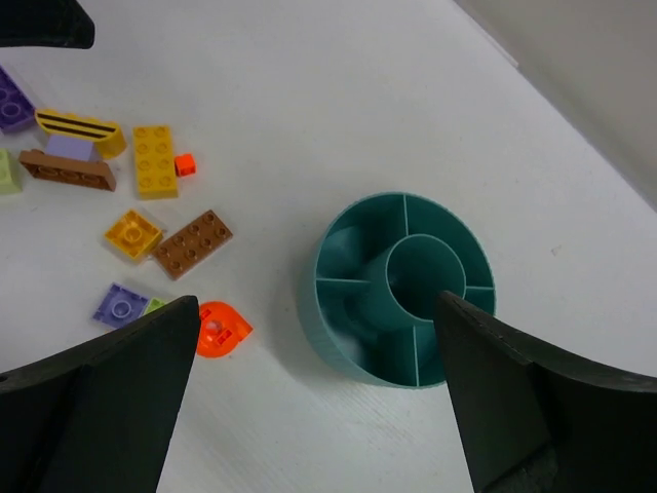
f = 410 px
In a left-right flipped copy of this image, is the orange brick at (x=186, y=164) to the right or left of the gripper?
right
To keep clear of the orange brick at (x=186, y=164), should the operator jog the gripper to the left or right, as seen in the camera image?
right
